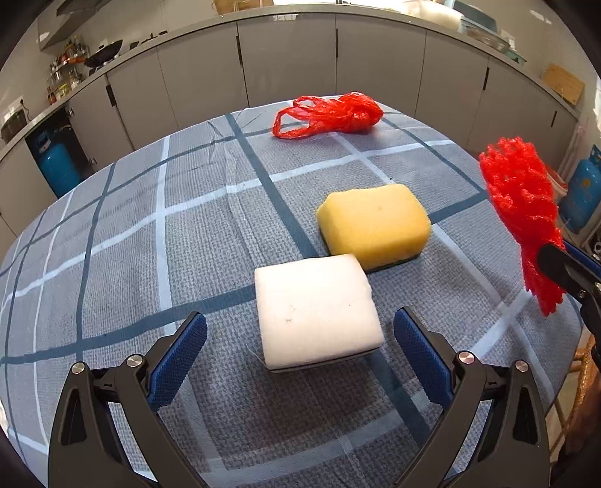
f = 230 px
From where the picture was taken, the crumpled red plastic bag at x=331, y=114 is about 24.9 cm away.
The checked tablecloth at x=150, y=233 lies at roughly 17.4 cm from the camera.
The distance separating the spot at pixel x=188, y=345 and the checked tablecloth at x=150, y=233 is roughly 12.9 cm.
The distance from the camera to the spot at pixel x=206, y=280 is 14.5 cm.
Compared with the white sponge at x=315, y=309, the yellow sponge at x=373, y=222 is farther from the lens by 2.9 cm.
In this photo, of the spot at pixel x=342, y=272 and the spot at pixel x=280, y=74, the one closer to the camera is the spot at pixel x=342, y=272.
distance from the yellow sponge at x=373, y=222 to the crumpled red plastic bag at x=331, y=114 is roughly 18.5 cm
